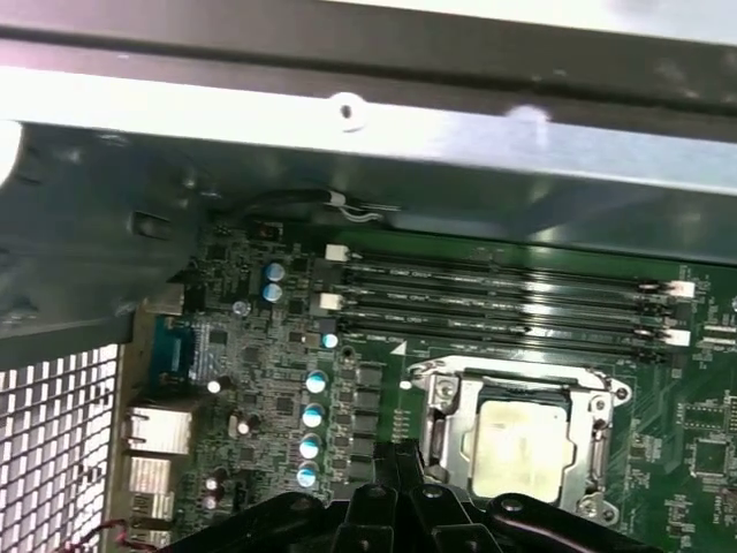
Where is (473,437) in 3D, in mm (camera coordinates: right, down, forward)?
(47, 68, 200)

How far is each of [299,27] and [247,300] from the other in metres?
0.161

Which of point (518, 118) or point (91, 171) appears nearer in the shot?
point (518, 118)

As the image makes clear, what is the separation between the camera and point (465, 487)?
0.653 feet

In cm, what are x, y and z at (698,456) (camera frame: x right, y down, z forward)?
(15.4, 8.1, 20.9)

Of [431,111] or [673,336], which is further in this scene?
[673,336]

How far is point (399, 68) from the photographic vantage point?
0.057m

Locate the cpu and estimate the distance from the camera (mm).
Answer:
(522,445), 199 mm

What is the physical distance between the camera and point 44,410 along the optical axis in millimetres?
130

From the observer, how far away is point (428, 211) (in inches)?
6.78

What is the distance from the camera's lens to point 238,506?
0.200 metres

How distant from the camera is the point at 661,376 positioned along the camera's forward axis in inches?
8.22

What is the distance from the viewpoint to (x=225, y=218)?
20.7 cm

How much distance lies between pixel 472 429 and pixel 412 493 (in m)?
0.097

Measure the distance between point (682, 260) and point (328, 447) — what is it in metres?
0.179

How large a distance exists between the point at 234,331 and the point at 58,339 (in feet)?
0.265

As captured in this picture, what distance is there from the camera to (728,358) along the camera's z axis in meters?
0.209

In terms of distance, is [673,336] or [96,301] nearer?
[96,301]
